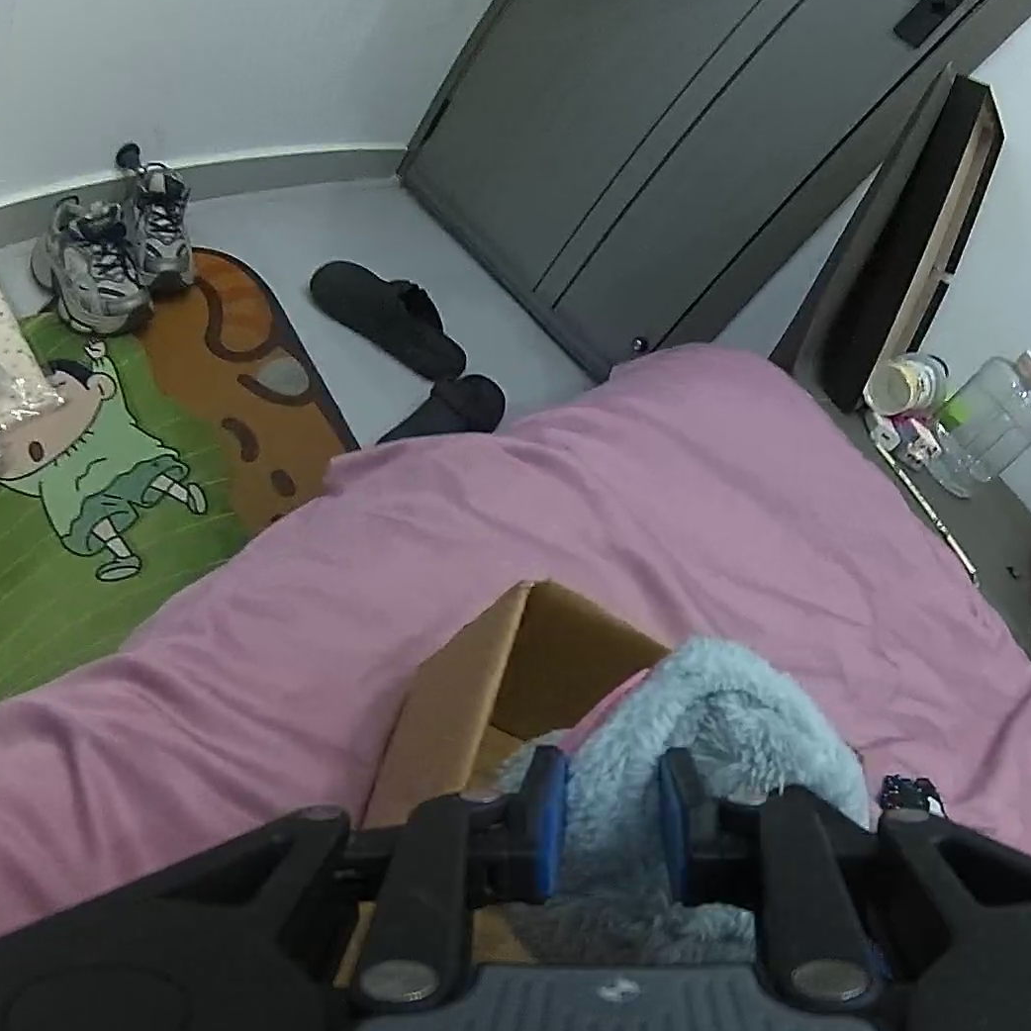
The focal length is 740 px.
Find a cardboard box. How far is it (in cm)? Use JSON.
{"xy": [543, 656], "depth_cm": 26.8}
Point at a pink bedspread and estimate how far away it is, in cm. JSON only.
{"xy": [692, 496], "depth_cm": 46.6}
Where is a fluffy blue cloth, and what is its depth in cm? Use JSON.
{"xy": [713, 701], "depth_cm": 16.2}
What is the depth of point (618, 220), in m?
1.19
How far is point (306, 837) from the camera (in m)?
0.09
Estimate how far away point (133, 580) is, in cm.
66.7
